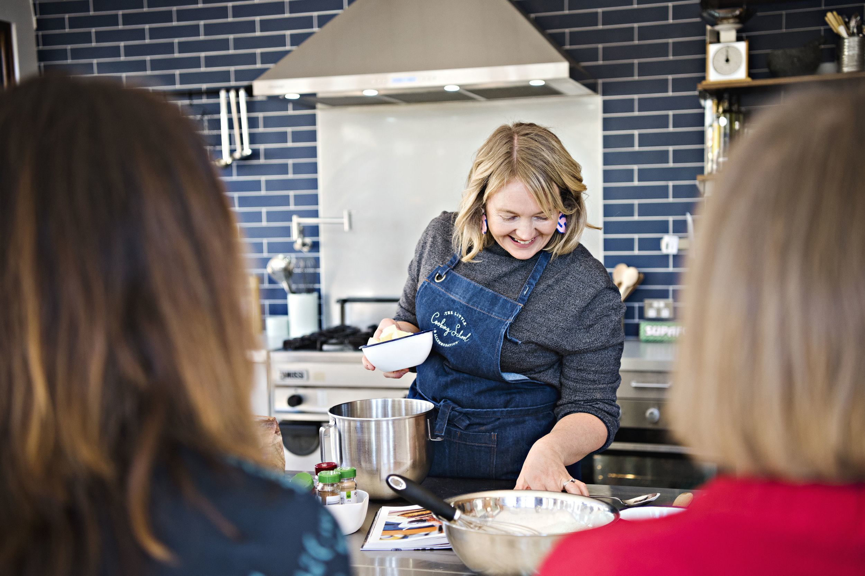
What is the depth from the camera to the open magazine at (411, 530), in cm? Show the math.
Opposite edges: (361, 547), (449, 544)
Actual span parallel to the image plane ≈ 16.0 cm
Span in the image = √((449 - 361)² + (547 - 544)²) = 88 px
Focal length ≈ 730 px
Distance = focal length · actual span / span in the image = 730 · 16.0 / 88 = 132.7 cm
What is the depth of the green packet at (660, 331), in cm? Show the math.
Opposite edges: (639, 330), (681, 331)
Actual span parallel to the image plane ≈ 18.9 cm
Span in the image = √((681 - 639)² + (331 - 330)²) = 42 px
Distance = focal length · actual span / span in the image = 730 · 18.9 / 42 = 328.5 cm
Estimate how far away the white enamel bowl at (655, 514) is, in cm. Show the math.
Opposite edges: (619, 515), (684, 509)
Actual span parallel to the image plane ≈ 11.0 cm
Span in the image = √((684 - 619)² + (515 - 509)²) = 65 px
Distance = focal length · actual span / span in the image = 730 · 11.0 / 65 = 123.5 cm
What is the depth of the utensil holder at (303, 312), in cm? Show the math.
Opposite edges: (303, 293), (303, 335)
Actual span parallel to the image plane ≈ 21.4 cm
Span in the image = 335 - 293 = 42 px
Distance = focal length · actual span / span in the image = 730 · 21.4 / 42 = 372.0 cm
